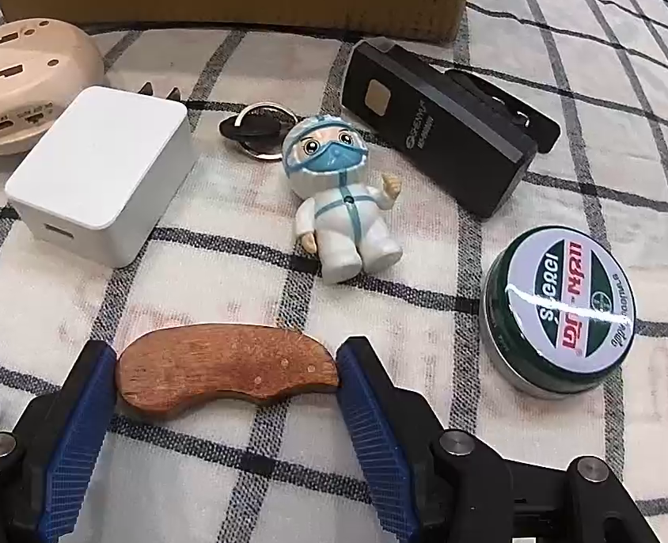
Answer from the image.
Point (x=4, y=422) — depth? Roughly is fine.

11 centimeters, roughly.

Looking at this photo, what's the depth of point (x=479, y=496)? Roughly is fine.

Roughly 7 centimeters.

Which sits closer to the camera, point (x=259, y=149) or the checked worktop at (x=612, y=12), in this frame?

Point (x=259, y=149), I think.

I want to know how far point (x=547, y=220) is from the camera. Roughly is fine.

About 16 centimeters from the camera.

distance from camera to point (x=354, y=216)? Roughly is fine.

Maybe 13 centimeters.

